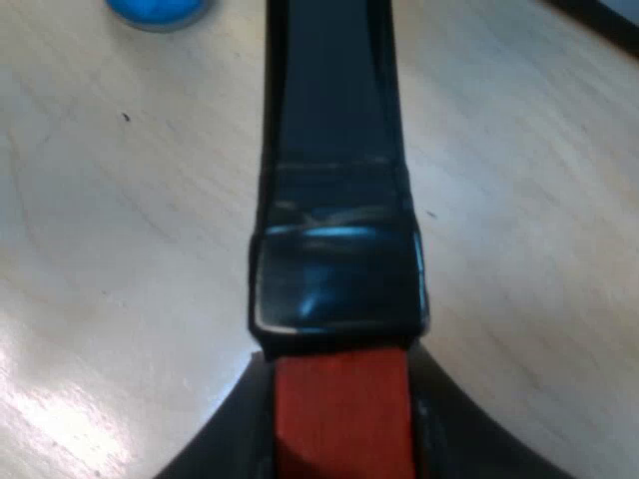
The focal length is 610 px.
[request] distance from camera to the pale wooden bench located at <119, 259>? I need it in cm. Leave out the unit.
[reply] 23.8
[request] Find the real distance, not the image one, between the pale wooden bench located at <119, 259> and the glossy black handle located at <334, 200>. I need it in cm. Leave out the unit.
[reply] 16.9
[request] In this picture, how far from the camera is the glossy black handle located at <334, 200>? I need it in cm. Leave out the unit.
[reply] 9.0
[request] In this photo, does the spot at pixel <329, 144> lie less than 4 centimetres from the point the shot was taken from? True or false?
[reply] False.
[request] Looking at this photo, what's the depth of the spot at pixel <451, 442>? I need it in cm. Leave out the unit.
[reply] 7.5
